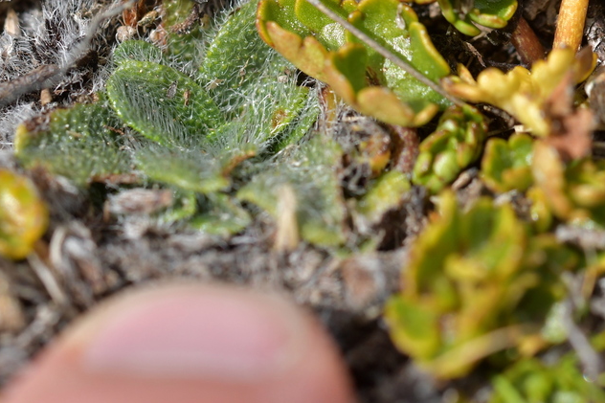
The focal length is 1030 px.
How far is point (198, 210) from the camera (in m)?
0.061
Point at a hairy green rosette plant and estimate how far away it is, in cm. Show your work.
Location: (200, 132)
Endpoints: (24, 126), (338, 156)
Size in pixels = sqrt((338 - 24)^2 + (156 - 126)^2) = 315 px
Real size: about 2.0 cm
Depth = focal length * real size / size in pixels = 1030 * 2.0 / 315 = 6.5 cm
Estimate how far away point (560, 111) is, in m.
0.056
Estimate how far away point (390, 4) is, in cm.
6.5
